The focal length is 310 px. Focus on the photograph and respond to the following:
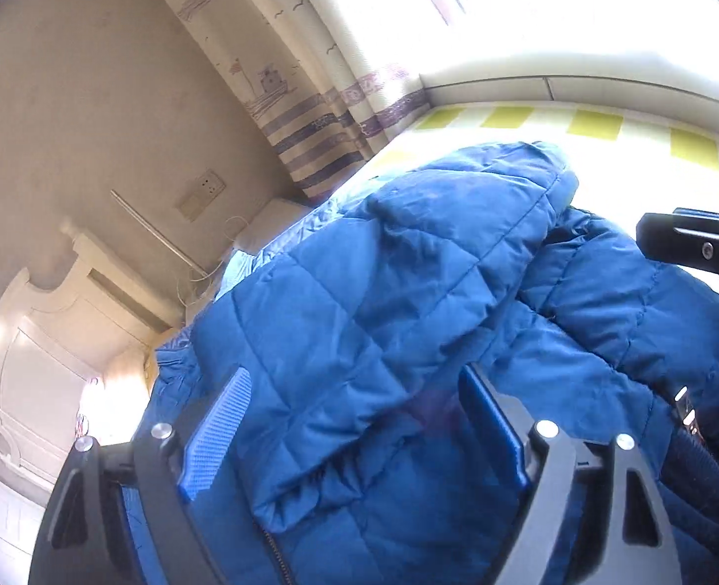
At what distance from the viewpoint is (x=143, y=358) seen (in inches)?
34.25

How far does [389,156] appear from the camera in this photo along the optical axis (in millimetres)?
381

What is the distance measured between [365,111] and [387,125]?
0.132 ft

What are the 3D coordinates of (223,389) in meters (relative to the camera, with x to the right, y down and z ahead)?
(-0.045, 0.032, 0.091)

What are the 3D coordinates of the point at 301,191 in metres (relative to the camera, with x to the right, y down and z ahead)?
(-0.215, -0.371, 1.077)

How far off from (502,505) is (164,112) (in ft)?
3.751

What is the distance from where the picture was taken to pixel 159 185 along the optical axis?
2.659 ft

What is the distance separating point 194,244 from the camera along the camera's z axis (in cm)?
94.9

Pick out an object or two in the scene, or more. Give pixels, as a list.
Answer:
- quilted blue jacket (381, 284)

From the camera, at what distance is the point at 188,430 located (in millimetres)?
70

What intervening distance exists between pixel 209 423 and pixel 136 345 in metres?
1.140

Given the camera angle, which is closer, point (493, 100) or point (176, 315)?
point (493, 100)

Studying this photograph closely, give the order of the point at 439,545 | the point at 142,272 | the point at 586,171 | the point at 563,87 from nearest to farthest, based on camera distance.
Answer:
the point at 439,545 → the point at 586,171 → the point at 563,87 → the point at 142,272

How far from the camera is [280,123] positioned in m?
0.680

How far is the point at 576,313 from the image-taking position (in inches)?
4.61

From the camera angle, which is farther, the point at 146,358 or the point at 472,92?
the point at 146,358

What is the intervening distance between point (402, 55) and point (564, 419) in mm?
471

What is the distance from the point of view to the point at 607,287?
0.366 ft
